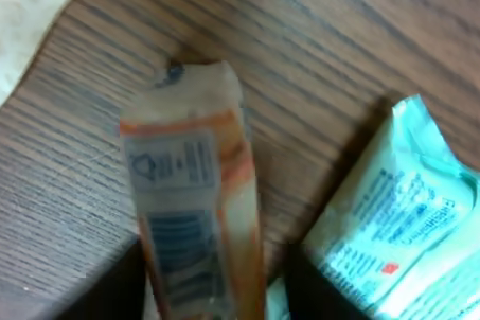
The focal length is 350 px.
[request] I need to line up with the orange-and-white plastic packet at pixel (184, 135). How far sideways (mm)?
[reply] 6 left
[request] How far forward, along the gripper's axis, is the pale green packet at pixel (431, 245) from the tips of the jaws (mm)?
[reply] 9
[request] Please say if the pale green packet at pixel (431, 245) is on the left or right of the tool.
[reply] right
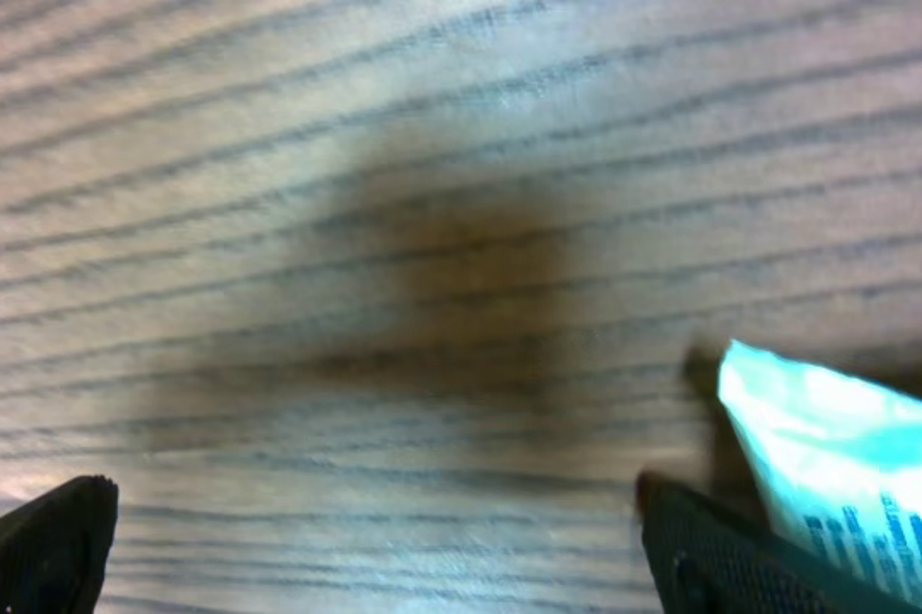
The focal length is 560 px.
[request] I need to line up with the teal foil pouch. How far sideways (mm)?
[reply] 60 right
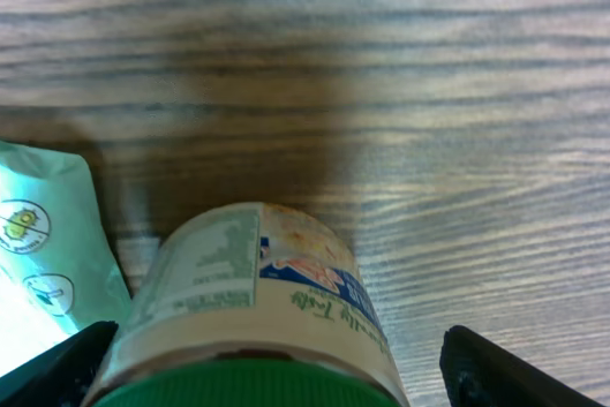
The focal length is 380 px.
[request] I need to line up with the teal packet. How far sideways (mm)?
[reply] 63 left
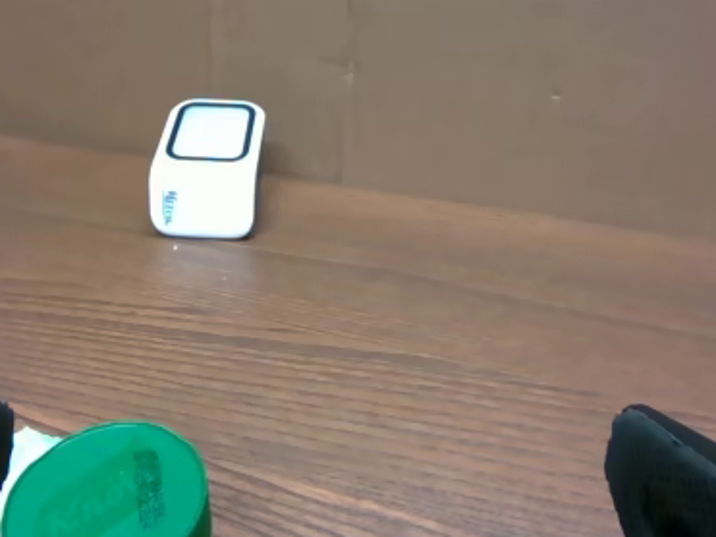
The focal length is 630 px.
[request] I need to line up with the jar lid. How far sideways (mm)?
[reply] 66 left
